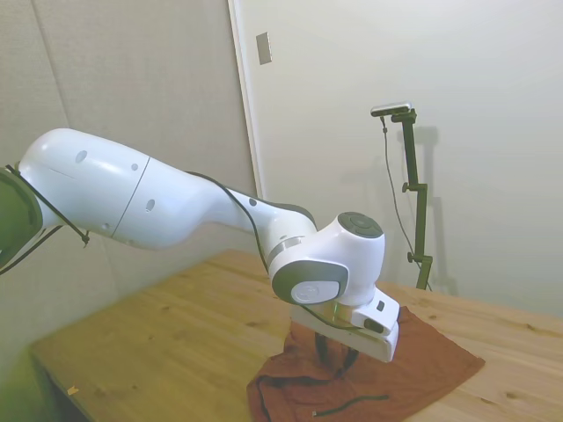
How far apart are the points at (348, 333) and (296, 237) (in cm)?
21.5
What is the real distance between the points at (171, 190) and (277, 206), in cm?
22.3
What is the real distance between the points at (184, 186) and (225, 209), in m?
0.12
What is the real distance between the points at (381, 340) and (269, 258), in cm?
23.6
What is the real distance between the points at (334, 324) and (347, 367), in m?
0.11
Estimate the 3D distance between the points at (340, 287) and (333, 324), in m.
0.15
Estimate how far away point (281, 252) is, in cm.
50.4
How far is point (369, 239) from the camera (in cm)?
48.2
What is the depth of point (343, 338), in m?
0.61
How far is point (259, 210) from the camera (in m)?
0.56
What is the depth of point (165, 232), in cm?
39.9
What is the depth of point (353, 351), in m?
0.63
